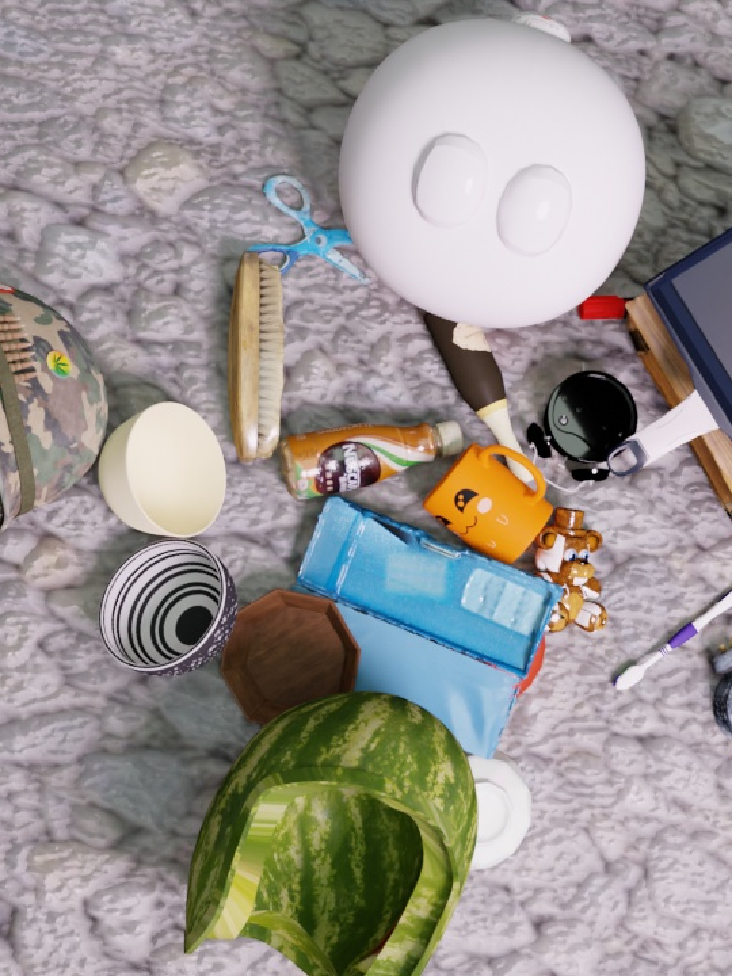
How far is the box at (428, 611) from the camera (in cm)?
112.5
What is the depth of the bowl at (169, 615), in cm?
108.7
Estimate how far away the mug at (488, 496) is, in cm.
114.3
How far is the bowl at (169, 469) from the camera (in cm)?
109.2
